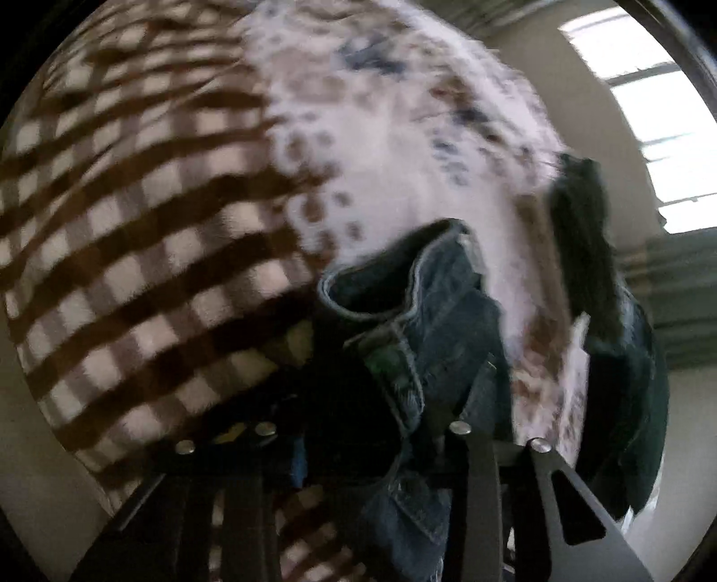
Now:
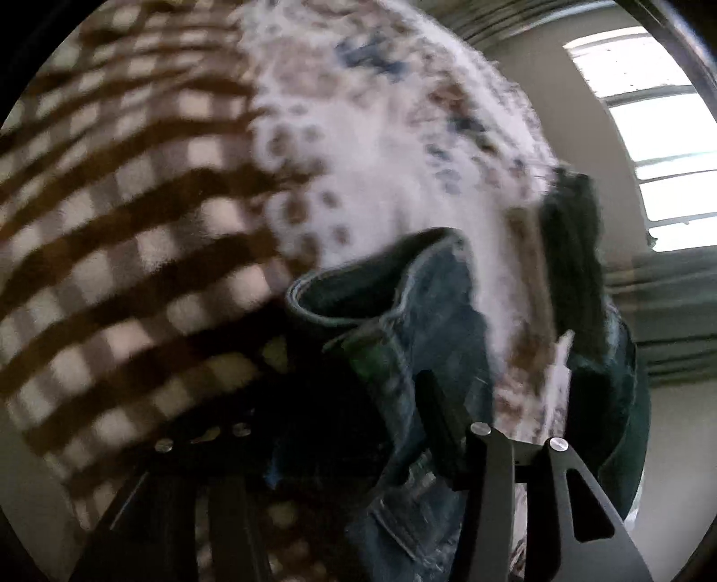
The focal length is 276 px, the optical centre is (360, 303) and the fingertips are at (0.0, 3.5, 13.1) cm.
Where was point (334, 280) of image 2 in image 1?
[354, 274]
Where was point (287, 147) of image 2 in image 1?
[302, 151]
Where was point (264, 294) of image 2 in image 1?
[284, 286]
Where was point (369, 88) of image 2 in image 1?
[374, 89]
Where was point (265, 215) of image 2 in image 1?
[286, 214]
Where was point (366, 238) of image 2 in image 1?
[378, 233]
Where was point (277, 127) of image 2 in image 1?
[292, 134]
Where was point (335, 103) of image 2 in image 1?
[343, 106]
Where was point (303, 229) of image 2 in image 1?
[320, 226]
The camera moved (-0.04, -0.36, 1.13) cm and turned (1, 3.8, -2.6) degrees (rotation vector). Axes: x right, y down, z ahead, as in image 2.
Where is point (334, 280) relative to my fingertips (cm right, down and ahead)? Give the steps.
Match in image 1: (354, 274)
Lens distortion: small
With the camera's turn undone = (354, 274) rotated by (-1, -3.8, 2.6) degrees = (337, 278)
Disparity in x = 337 - 334 = 3 px, too small to triangulate
Estimated depth ~ 12.3 cm
Right of the camera = (x - centre x) * depth / focal length = (334 - 360) * 12.3 / 276 = -1.2 cm
Down from the camera = (y - centre y) * depth / focal length = (280 - 303) * 12.3 / 276 = -1.0 cm
From the fingertips = (right, down, depth) - fingertips = (-1.2, -1.0, 12.3) - (0.0, 3.5, 13.1) = (-1.2, -4.5, -0.8) cm
Between the fingers? no
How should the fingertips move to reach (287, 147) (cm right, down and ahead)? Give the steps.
Match in image 1: (302, 151)
Lens distortion: too large to triangulate
Estimated depth ~ 12.4 cm
Right of the camera ~ -3.9 cm
Down from the camera ~ -8.2 cm
From the fingertips = (right, down, depth) - fingertips = (-3.9, -8.2, 12.4) - (0.0, 3.5, 13.1) = (-3.9, -11.7, -0.7) cm
Between the fingers? no
